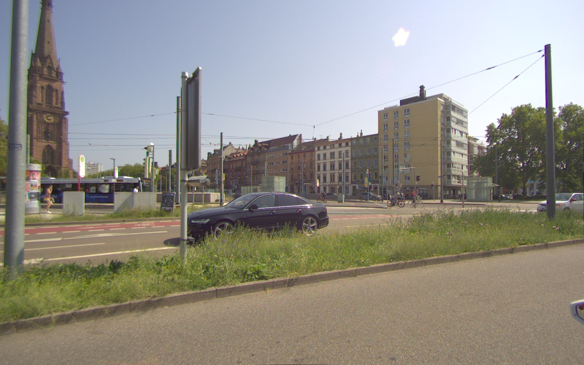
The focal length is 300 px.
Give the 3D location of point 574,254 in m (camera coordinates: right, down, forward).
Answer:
(6.48, 1.54, 6.92)

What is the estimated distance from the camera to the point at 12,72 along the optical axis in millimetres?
4001

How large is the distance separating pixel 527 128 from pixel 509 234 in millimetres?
65342

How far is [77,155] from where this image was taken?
1816cm

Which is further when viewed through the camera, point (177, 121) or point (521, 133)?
point (521, 133)

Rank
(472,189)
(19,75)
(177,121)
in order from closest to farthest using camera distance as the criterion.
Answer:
1. (19,75)
2. (177,121)
3. (472,189)

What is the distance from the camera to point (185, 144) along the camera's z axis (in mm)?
5253

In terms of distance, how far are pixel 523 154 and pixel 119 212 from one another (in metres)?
73.7

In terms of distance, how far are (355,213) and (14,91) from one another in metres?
16.7

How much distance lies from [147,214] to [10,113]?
39.0ft

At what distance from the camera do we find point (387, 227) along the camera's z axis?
9.42 metres

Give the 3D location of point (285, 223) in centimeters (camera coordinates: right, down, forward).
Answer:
(-21, 92, 741)

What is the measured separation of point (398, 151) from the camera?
250 ft

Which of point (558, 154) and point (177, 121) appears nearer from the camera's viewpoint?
point (177, 121)

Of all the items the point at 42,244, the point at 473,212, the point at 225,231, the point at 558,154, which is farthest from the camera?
the point at 558,154

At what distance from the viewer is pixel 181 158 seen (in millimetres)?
5176

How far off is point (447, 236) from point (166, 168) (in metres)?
13.5

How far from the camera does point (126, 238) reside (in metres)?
8.80

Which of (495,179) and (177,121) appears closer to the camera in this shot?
(177,121)

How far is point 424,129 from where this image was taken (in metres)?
71.4

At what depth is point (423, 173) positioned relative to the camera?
7161cm

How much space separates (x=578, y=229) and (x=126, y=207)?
18.0 meters

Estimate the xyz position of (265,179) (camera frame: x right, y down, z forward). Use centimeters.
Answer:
(-532, -88, 5448)
